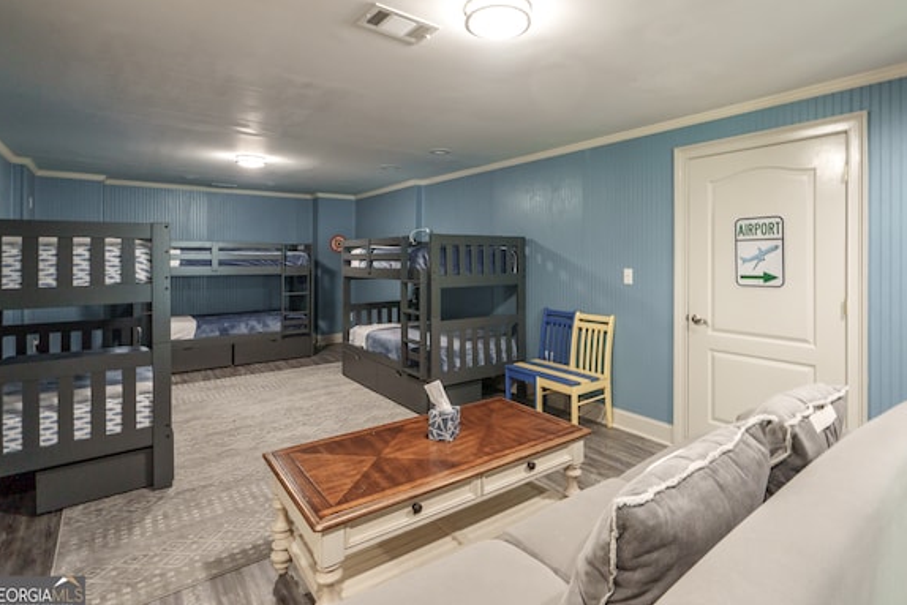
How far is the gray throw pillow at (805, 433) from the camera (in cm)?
131.4
